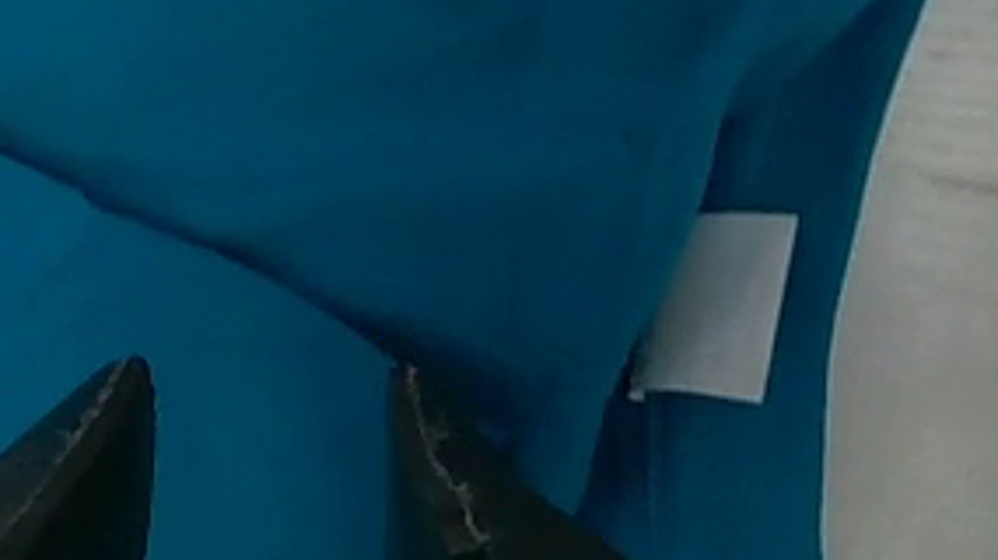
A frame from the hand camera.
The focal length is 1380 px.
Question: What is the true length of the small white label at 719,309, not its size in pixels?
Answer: ~2.6 centimetres.

